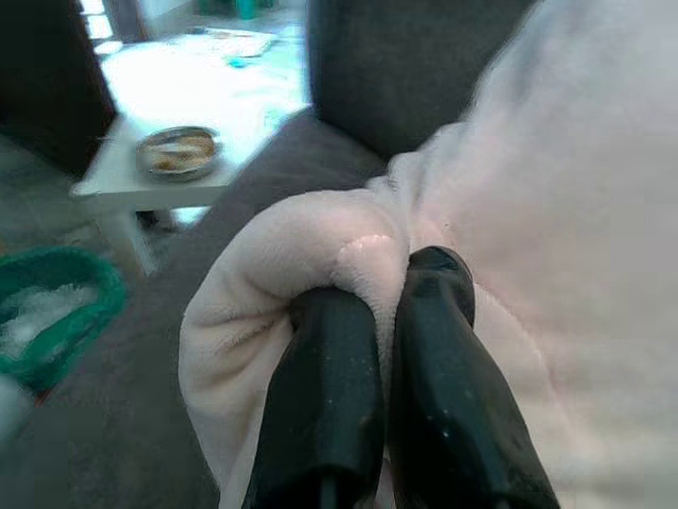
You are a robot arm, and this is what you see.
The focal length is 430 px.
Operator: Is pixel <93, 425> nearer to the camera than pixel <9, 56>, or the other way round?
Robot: pixel <93, 425>
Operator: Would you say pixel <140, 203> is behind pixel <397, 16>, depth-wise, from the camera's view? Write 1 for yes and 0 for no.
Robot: 1
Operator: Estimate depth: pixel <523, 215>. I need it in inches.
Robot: 4.4
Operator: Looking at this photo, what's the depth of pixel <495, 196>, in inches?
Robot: 4.5
